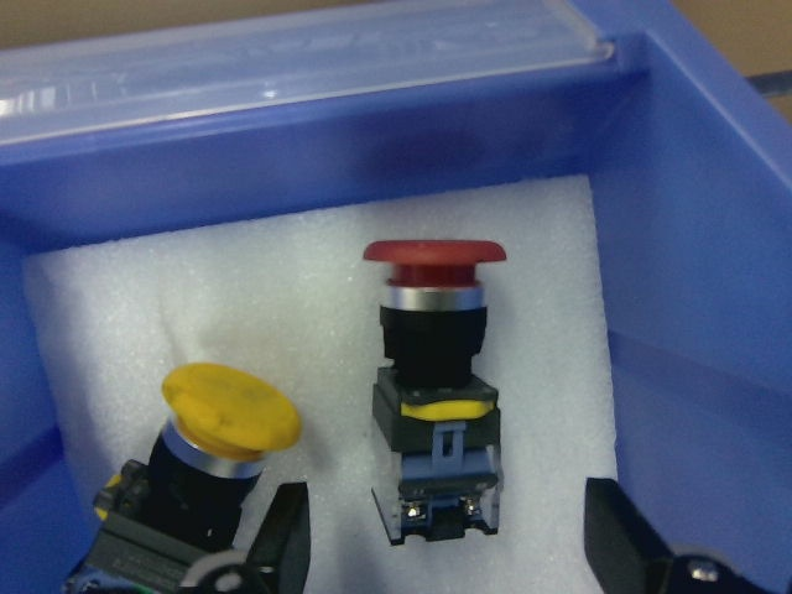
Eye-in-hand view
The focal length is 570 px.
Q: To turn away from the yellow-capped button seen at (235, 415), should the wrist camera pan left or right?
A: right
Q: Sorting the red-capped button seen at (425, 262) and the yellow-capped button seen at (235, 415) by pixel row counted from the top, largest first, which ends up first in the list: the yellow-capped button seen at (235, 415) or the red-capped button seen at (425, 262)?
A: the yellow-capped button
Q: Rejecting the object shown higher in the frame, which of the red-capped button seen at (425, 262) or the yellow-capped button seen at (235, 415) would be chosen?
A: the yellow-capped button
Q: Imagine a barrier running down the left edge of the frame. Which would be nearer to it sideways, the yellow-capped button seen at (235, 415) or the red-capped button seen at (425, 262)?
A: the yellow-capped button
